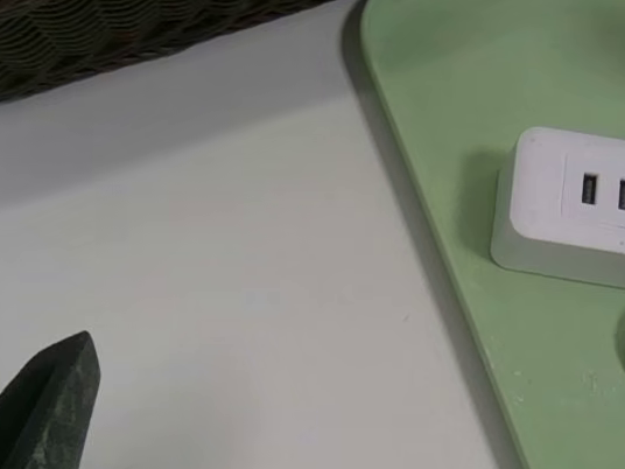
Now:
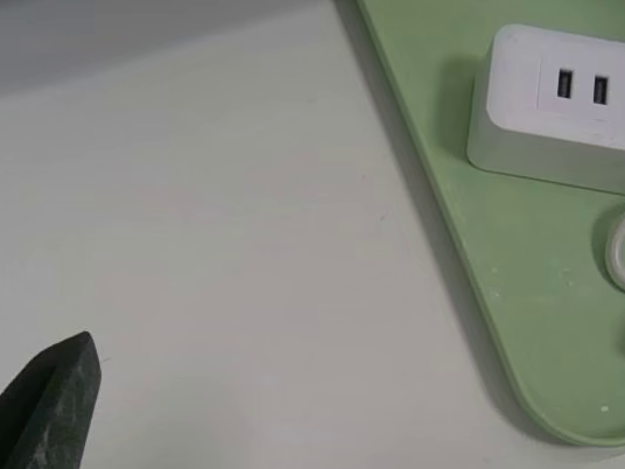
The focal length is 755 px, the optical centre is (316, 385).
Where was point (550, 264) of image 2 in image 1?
[574, 366]
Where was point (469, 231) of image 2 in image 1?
[491, 333]
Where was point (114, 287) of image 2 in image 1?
[139, 391]
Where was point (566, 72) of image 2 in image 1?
[590, 177]
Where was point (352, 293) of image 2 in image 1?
[374, 396]
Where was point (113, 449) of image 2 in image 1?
out of view
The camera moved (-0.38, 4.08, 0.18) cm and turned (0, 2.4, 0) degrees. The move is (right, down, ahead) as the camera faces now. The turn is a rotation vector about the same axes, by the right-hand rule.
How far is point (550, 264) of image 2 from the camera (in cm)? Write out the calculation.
Match in image 1: (574, 366)
Lens distortion: small
Without the rotation = (574, 366) rotated by (0, -2.4, 0) degrees = (539, 366)
Parallax in y = 366 − 264 = 102 px
Pixels from centre = 366 − 385 = -19 px
Depth = (focal length × move down − pixels from centre × move ahead) ÷ parallax = (755 × 4.08 − (-19) × 0.18) ÷ 102 = (3080.4 − (-3.42)) ÷ 102 = 3083.82 ÷ 102 = 30.2 cm
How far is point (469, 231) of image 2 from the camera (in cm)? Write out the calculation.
Match in image 1: (491, 333)
Lens distortion: small
Without the rotation = (491, 333) rotated by (0, -2.4, 0) degrees = (458, 333)
Parallax in y = 333 − 231 = 102 px
Pixels from centre = 333 − 385 = -52 px
Depth = (focal length × move down − pixels from centre × move ahead) ÷ parallax = (755 × 4.08 − (-52) × 0.18) ÷ 102 = (3080.4 − (-9.36)) ÷ 102 = 3089.76 ÷ 102 = 30.3 cm
